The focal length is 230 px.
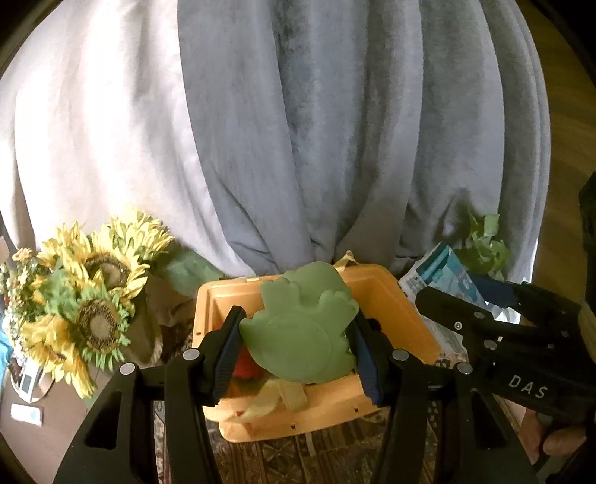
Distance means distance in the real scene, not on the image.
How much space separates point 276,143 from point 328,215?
0.488ft

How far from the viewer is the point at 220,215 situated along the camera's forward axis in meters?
0.395

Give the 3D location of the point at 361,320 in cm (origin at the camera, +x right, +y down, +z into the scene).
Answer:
(2.9, 3.0, 9.5)

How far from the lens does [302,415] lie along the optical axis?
0.240m

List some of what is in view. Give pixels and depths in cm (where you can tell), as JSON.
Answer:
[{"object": "patterned cloth", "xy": [317, 458]}, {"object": "red fuzzy ball", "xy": [246, 363], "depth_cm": 23.1}, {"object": "green frog-shaped soft toy", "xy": [302, 328], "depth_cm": 9.0}, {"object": "yellow basket", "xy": [406, 320], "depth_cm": 28.6}, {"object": "sunflower bouquet", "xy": [89, 298]}]

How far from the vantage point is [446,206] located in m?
0.359

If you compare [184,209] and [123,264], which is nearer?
[123,264]

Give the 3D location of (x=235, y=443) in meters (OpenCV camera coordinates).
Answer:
(-0.082, 0.262, 0.224)

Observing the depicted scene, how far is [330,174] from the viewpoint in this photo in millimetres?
316

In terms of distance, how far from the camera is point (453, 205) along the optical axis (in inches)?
13.76

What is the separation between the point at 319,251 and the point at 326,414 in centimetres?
26.9

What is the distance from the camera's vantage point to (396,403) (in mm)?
53

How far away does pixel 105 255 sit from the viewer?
0.634ft

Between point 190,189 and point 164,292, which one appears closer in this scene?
point 190,189

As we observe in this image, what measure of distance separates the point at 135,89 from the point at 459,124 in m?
0.483

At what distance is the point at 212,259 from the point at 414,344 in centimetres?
33.6

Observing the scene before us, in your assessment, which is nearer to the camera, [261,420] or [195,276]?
[261,420]

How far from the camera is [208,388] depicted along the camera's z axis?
6.4cm
